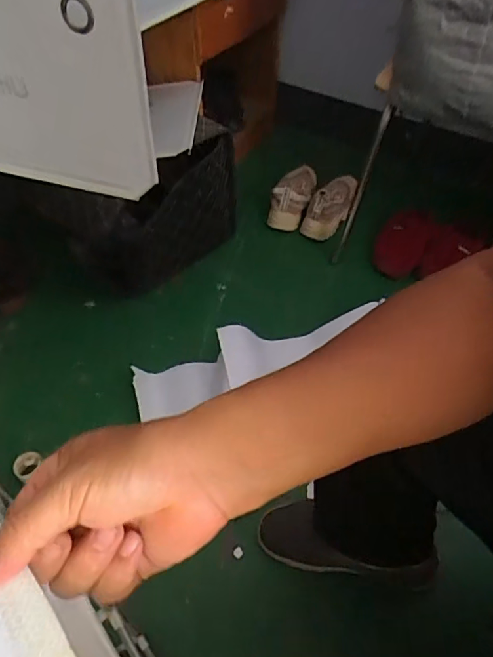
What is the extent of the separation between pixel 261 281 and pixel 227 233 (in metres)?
0.163

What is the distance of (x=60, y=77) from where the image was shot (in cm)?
45.1

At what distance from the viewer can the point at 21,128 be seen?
51.0 centimetres

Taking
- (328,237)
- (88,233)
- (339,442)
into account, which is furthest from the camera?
(328,237)

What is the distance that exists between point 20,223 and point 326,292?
0.777 m

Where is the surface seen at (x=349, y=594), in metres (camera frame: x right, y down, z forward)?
(0.148, 0.382, 0.687)

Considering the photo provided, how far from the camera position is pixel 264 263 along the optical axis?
4.184 ft

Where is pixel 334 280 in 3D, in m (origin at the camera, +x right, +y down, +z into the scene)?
(0.239, -0.129, 1.298)

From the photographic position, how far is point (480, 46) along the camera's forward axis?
2.439 ft

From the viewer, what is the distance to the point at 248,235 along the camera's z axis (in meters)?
1.260

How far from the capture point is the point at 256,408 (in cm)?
27.5

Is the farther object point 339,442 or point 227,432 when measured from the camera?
point 339,442

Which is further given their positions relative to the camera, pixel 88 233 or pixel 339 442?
pixel 88 233

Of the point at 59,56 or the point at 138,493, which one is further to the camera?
the point at 59,56

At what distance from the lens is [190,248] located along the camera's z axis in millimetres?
1156

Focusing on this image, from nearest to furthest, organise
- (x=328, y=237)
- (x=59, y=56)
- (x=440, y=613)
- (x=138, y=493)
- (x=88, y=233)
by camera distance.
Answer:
(x=138, y=493) → (x=59, y=56) → (x=440, y=613) → (x=88, y=233) → (x=328, y=237)

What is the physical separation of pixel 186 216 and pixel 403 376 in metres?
0.863

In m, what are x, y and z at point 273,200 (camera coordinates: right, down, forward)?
(0.071, -0.343, 1.286)

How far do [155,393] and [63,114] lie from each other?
1.944 feet

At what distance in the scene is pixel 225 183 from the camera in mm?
1130

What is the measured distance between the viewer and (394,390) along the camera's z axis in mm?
303

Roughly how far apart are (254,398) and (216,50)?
1241 millimetres
